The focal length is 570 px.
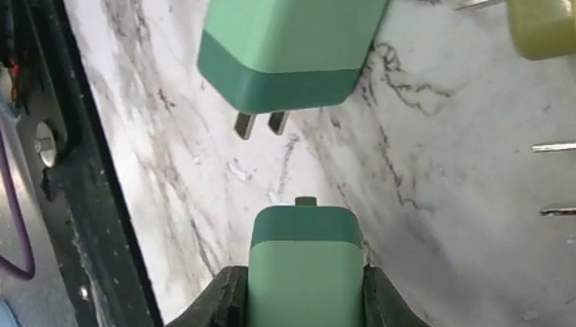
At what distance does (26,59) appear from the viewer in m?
0.368

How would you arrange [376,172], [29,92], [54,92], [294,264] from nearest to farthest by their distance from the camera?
[294,264] → [376,172] → [54,92] → [29,92]

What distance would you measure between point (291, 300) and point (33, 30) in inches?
11.49

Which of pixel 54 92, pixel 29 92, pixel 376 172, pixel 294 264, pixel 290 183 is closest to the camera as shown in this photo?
pixel 294 264

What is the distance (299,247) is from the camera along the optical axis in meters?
0.134

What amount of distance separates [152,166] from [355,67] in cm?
15.2

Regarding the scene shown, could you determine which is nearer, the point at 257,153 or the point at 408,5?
the point at 408,5

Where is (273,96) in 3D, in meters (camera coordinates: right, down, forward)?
(-0.003, -0.017, 0.146)

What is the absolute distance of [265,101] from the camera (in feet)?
0.479

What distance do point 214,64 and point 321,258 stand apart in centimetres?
5.7

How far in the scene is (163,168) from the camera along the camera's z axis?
273 millimetres

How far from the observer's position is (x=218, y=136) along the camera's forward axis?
0.232 meters

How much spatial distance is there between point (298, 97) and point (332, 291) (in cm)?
5.4

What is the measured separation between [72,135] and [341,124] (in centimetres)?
22.2

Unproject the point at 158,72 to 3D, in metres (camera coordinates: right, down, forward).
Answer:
(-0.057, -0.040, 0.261)

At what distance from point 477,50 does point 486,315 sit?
0.227ft

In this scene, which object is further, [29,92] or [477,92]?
[29,92]

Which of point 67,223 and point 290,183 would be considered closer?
point 290,183

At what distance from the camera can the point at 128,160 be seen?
0.302 metres

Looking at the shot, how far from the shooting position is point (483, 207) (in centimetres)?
14.2

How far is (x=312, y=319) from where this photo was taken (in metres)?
0.122

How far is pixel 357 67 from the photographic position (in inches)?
6.32

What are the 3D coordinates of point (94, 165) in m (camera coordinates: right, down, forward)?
(-0.113, 0.002, 0.344)
